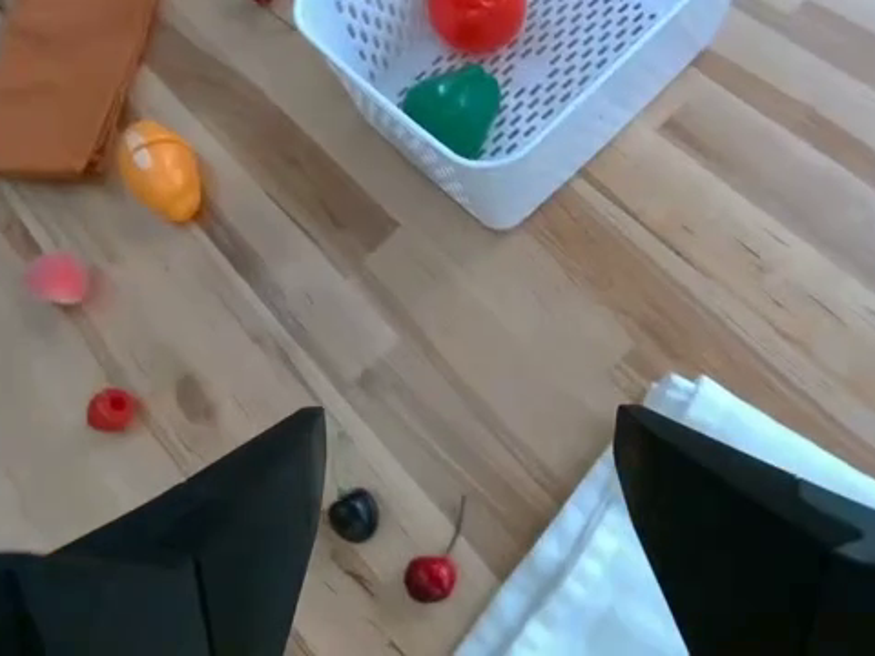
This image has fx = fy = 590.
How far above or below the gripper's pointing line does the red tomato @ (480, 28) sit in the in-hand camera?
up: 9.6 centimeters
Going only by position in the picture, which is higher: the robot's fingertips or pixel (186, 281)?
pixel (186, 281)
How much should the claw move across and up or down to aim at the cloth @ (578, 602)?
right: 5.7 centimeters, down: 14.4 centimeters
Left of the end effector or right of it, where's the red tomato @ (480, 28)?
right
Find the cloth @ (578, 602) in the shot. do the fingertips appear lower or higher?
higher
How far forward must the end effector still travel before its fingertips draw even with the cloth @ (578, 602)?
10.2 centimeters
